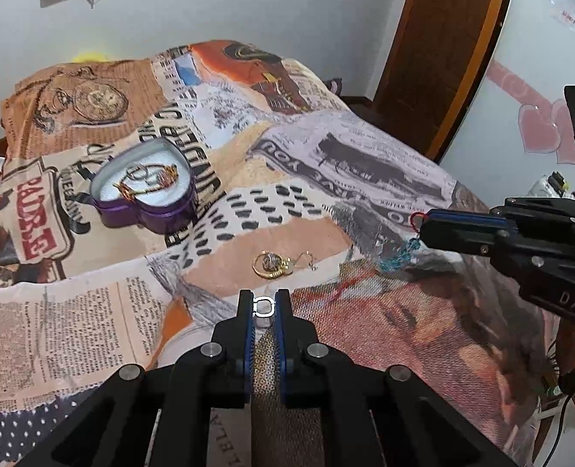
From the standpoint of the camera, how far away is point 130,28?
0.803 m

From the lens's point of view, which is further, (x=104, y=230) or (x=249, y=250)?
(x=104, y=230)

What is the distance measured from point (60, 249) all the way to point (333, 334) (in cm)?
24.3

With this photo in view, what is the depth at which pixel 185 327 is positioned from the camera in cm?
13.2

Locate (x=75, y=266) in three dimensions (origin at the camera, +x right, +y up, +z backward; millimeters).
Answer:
(-181, -29, -174)

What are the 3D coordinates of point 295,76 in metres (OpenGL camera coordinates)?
(0.027, 0.395, -0.589)

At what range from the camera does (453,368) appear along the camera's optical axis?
10.6 centimetres

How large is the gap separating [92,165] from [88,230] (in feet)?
0.315

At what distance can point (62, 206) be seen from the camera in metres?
0.199

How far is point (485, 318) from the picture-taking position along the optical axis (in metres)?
0.133

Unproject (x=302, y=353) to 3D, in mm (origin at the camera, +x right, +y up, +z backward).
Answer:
(5, -39, -80)

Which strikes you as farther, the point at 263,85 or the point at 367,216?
the point at 263,85

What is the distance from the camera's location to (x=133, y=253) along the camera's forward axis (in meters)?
0.197

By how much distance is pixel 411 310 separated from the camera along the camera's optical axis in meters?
0.144

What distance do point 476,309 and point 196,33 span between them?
59.53 inches

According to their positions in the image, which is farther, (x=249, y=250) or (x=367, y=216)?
(x=367, y=216)

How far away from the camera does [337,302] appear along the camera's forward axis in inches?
5.94

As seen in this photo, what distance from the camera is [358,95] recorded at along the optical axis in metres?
2.025

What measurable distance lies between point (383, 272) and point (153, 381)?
0.152 metres

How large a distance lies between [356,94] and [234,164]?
7.145 feet

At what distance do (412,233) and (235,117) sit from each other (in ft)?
0.825

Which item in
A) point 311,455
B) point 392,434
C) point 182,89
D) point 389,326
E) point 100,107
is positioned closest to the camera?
point 392,434

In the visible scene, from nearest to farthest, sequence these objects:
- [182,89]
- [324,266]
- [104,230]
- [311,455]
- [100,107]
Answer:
[311,455] < [324,266] < [104,230] < [100,107] < [182,89]
